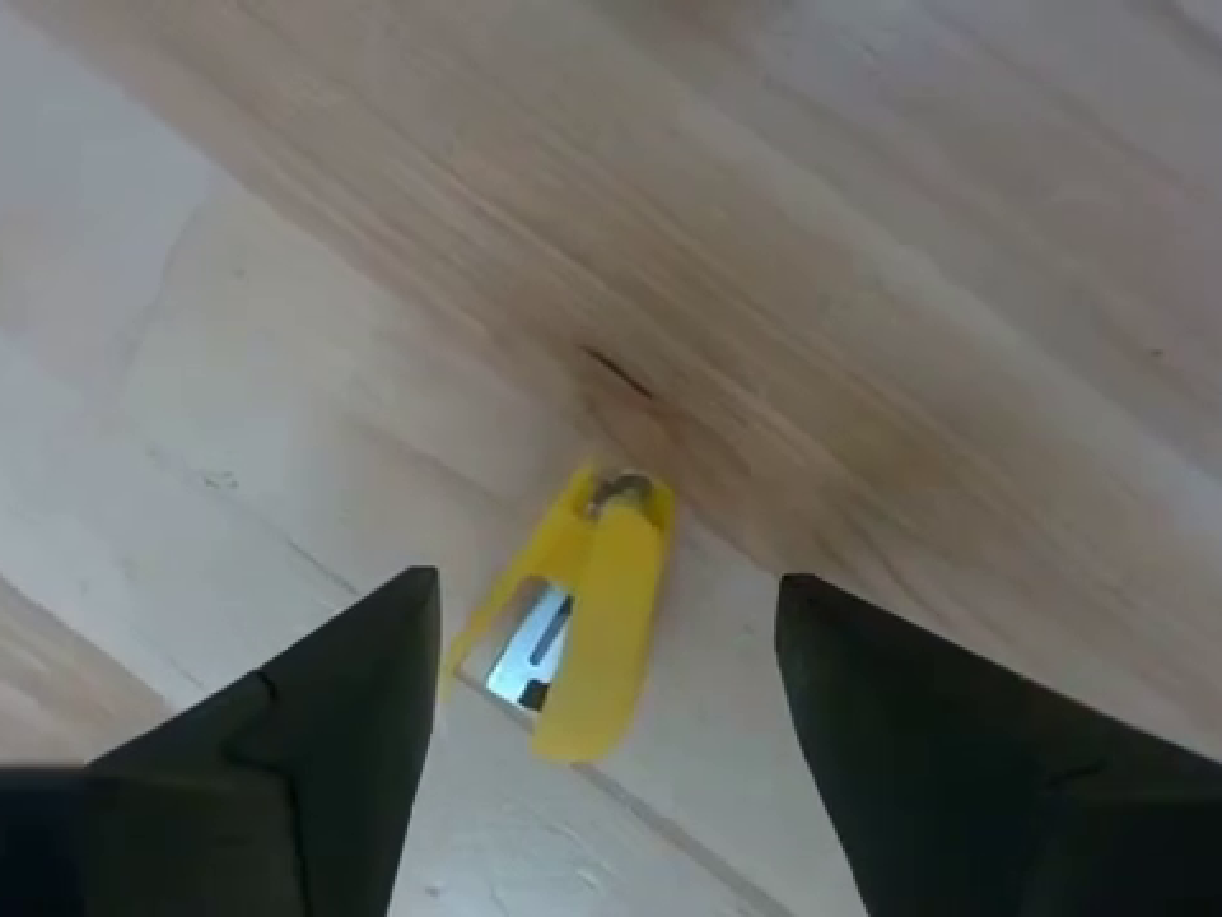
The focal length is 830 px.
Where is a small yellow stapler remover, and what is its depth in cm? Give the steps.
Location: (568, 671)
Opposite edges: (523, 707), (672, 503)
Size in the image = √((672 − 523)² + (707 − 503)²) = 253 px
True size ≈ 3.6 cm
Distance = focal length × true size / size in the image = 830 × 3.6 / 253 = 11.8 cm
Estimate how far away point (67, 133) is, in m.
0.122
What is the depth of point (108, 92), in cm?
11.8
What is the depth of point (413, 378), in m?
0.122
